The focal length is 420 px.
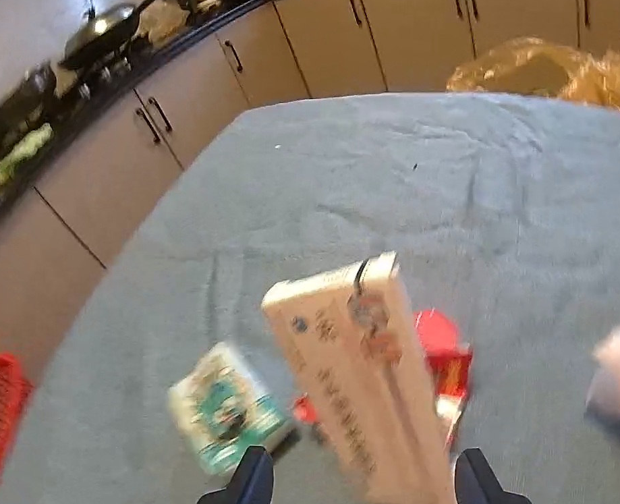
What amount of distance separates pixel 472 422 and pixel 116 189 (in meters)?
1.077

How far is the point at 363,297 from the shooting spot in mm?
129

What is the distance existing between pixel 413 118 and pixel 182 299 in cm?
28.8

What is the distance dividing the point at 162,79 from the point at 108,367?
3.435ft

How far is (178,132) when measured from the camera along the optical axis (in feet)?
3.912

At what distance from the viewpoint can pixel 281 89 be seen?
1587mm

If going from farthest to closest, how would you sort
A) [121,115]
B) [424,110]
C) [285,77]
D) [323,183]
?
1. [285,77]
2. [121,115]
3. [424,110]
4. [323,183]

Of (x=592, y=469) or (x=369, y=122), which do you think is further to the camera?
(x=369, y=122)

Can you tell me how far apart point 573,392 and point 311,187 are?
27.4 cm

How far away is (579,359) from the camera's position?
0.188 m

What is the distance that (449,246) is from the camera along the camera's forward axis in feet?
0.903

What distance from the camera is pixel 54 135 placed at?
0.904m

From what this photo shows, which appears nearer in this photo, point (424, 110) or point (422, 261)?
point (422, 261)

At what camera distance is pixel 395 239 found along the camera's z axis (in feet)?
0.973

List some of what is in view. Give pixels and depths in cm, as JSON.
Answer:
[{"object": "white carton box", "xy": [363, 382], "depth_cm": 13.9}, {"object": "green-white packet", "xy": [225, 409], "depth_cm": 21.8}, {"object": "red wrapper", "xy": [441, 349], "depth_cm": 18.7}]

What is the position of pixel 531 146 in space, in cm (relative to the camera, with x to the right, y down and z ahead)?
(19.1, -10.5, 32.8)

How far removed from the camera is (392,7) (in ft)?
4.192

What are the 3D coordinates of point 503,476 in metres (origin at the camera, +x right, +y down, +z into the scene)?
(0.093, 0.105, 0.162)
